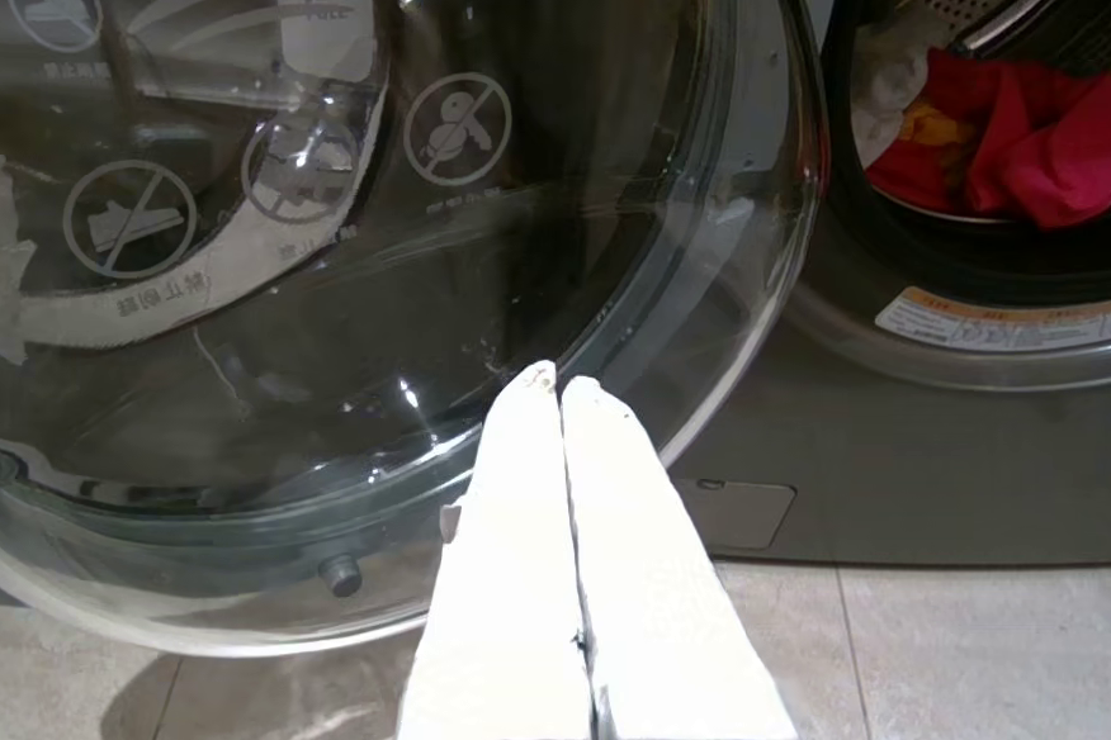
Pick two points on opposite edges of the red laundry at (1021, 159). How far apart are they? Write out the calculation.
Physical size: about 12.2 cm
Endpoints: (1013, 216), (1037, 63)
Apparent size = sqrt((1037 - 1013)^2 + (216 - 63)^2) = 155 px
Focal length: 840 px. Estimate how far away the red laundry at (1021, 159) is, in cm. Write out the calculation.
Distance = focal length * physical size / apparent size = 840 * 12.2 / 155 = 66.1 cm
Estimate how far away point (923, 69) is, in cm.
68.8
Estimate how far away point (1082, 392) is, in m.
0.647
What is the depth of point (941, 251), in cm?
61.6
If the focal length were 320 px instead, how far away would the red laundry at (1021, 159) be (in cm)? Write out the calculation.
Distance = focal length * physical size / apparent size = 320 * 12.2 / 155 = 25.2 cm
